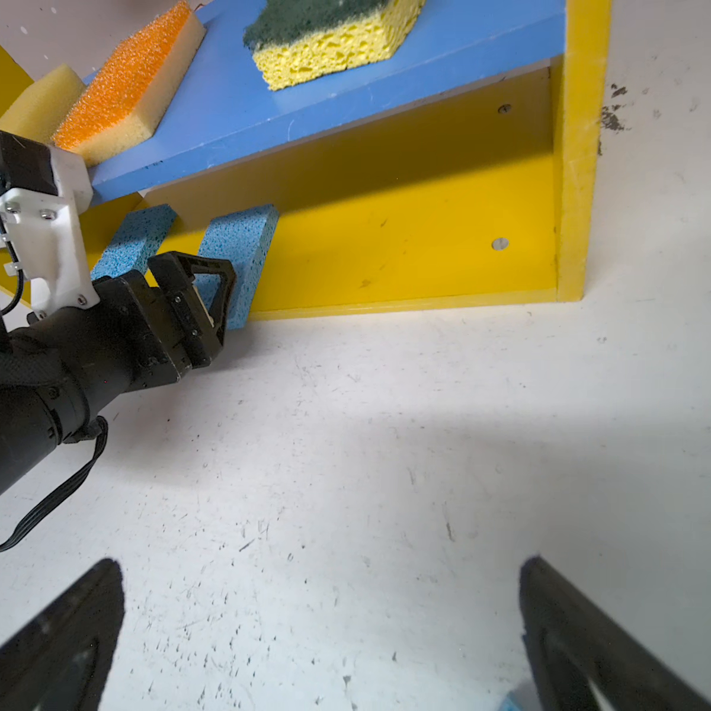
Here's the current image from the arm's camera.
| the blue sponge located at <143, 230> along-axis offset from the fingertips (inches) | 15.6 |
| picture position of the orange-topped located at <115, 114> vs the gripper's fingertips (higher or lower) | higher |
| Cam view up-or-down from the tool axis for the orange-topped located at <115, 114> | up |
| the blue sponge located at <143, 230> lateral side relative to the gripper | left |
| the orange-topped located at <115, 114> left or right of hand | left |
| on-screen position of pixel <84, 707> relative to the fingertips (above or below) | below |
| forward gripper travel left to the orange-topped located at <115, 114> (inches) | 7.7 |
